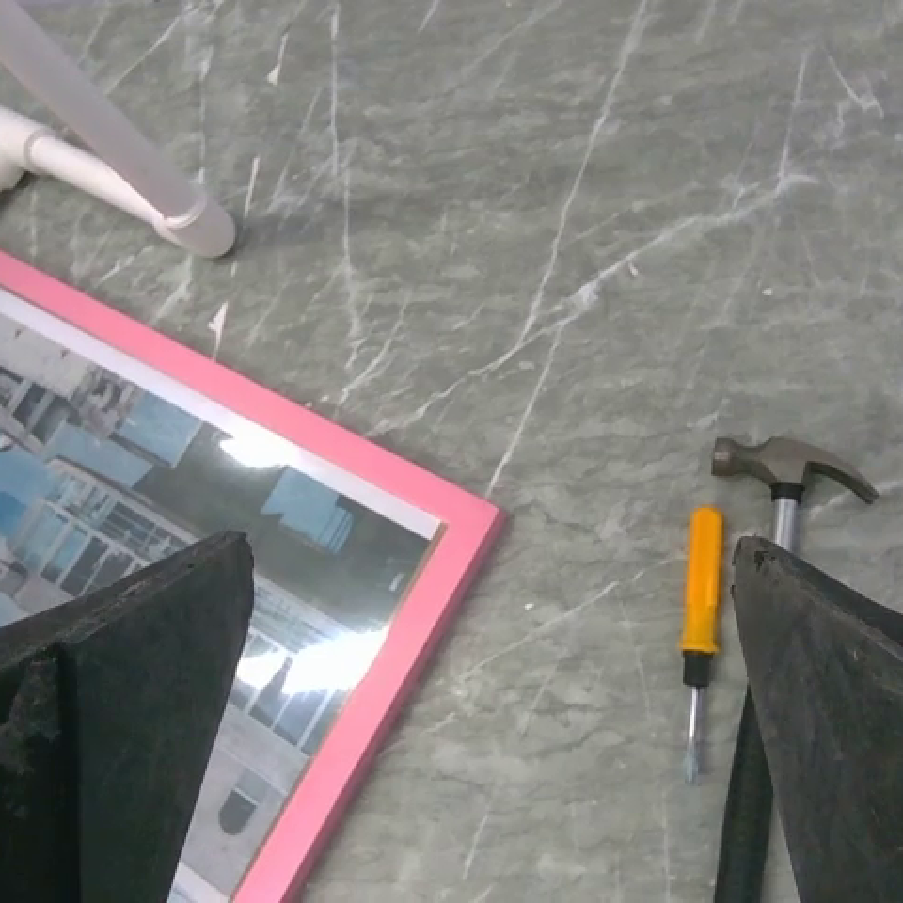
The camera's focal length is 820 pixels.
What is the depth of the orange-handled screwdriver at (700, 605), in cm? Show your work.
Physical size: about 13.1 cm
Edges: (692, 781), (705, 507)
Apparent size = sqrt((705 - 692)^2 + (781 - 507)^2) = 274 px
Depth = focal length * physical size / apparent size = 820 * 13.1 / 274 = 39.2 cm
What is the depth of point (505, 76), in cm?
54.2
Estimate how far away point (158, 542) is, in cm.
46.4
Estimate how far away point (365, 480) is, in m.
0.450
